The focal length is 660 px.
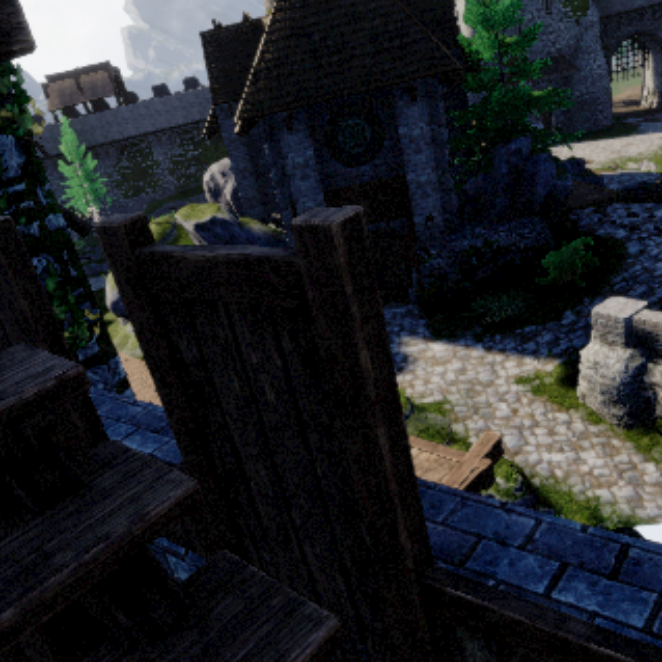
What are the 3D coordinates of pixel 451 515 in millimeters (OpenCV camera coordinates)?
(569, 875, 3105)

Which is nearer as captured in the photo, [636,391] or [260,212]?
[636,391]

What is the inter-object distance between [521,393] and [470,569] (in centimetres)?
1663

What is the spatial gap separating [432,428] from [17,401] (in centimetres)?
1710

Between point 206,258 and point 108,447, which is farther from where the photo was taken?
point 206,258

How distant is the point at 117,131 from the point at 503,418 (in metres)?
52.6

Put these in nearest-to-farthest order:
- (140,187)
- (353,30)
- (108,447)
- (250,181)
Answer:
(108,447)
(353,30)
(250,181)
(140,187)

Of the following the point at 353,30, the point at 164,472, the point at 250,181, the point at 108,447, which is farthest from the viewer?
the point at 250,181

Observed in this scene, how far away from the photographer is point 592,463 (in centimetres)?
1619

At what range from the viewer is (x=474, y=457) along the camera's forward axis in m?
9.91

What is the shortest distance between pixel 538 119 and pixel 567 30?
11.2 m

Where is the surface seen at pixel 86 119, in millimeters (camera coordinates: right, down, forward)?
(-21761, -18736, 59828)

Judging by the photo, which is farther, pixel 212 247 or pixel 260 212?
pixel 260 212

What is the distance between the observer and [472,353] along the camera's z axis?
2043cm

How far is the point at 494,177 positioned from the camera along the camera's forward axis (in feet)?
75.8

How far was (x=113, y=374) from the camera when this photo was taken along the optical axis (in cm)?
936

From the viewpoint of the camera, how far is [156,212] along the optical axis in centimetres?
5798

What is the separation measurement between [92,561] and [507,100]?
2498 cm

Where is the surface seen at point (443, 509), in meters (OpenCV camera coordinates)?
(0.54, 0.86, 3.16)

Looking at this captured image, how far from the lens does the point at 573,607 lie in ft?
8.19

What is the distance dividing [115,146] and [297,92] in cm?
4482

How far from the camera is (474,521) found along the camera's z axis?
3.03m

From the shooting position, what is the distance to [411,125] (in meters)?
21.6
